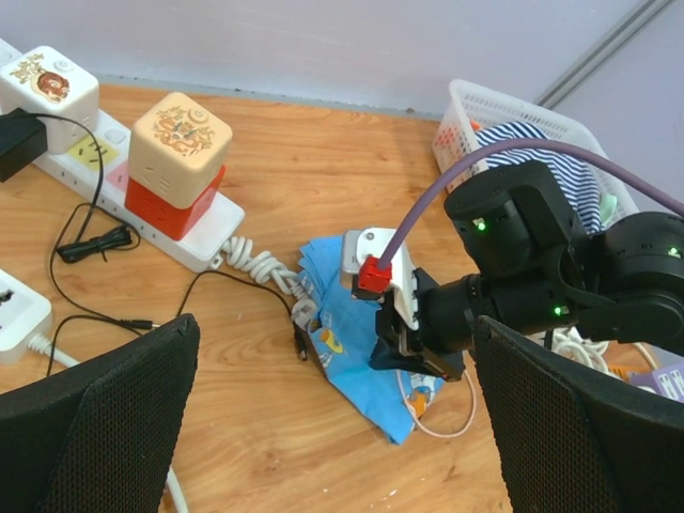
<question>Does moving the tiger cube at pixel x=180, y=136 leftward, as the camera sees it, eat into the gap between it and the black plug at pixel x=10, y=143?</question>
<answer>Yes.</answer>
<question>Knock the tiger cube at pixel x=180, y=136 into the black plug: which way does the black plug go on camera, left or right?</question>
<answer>Left.</answer>
